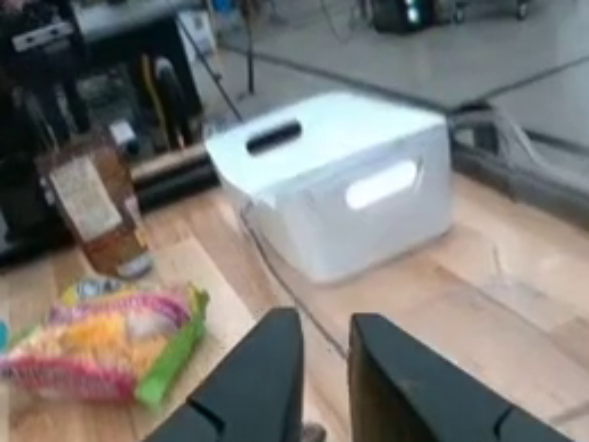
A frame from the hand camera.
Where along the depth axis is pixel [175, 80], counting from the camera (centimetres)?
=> Somewhere near 168.5 centimetres.
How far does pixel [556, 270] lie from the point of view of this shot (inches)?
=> It's 18.8 inches away.
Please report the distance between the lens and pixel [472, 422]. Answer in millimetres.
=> Depth: 71 millimetres.
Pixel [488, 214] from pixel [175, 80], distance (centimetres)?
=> Somewhere around 123.7 centimetres.
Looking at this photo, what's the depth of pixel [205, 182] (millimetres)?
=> About 782 millimetres.
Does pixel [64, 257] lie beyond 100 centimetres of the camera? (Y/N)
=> N.
